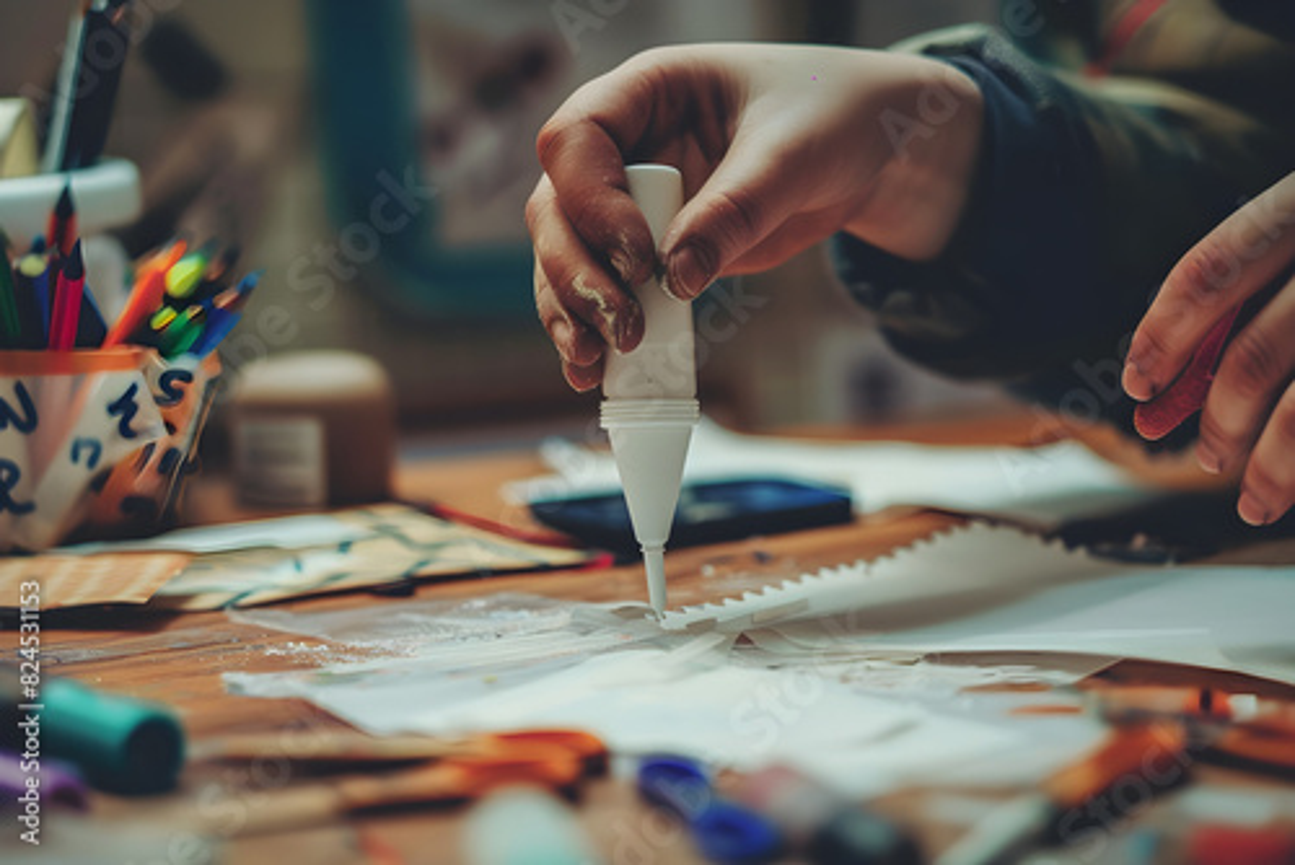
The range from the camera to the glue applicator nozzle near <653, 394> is five hundred twenty-two millimetres.
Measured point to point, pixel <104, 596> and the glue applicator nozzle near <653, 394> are two hundred six millimetres apart.
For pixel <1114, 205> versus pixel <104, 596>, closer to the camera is pixel <104, 596>.
